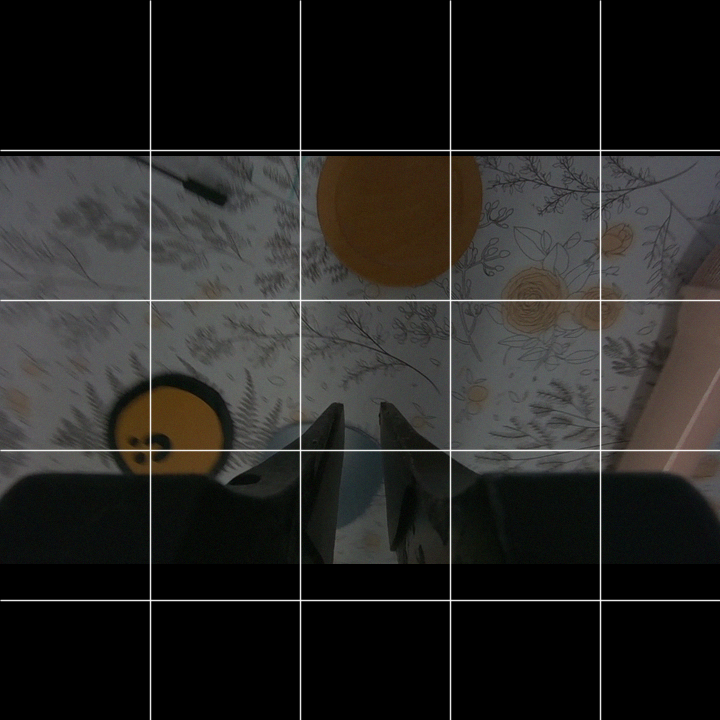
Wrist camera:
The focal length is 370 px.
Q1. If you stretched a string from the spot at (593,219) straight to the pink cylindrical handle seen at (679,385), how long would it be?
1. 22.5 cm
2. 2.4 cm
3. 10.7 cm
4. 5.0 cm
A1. 3. 10.7 cm

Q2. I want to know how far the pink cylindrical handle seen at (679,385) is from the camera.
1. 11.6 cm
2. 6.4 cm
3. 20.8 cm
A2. 3. 20.8 cm

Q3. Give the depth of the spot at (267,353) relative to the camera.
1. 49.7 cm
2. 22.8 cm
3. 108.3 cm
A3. 2. 22.8 cm

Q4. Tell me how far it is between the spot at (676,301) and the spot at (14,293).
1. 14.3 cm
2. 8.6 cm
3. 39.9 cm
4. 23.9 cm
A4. 3. 39.9 cm

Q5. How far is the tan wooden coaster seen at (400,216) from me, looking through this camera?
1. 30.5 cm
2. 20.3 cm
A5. 2. 20.3 cm

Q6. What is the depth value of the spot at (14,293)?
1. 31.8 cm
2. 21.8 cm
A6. 2. 21.8 cm

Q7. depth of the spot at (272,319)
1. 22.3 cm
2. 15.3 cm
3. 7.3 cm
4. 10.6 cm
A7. 1. 22.3 cm

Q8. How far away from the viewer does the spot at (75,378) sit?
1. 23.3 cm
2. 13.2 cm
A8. 1. 23.3 cm

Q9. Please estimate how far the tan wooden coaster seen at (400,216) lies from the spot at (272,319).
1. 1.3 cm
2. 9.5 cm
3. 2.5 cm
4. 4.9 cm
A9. 2. 9.5 cm

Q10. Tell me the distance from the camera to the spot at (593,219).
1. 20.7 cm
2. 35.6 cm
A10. 1. 20.7 cm

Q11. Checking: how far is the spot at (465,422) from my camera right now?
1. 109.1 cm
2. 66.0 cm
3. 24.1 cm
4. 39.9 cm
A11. 3. 24.1 cm

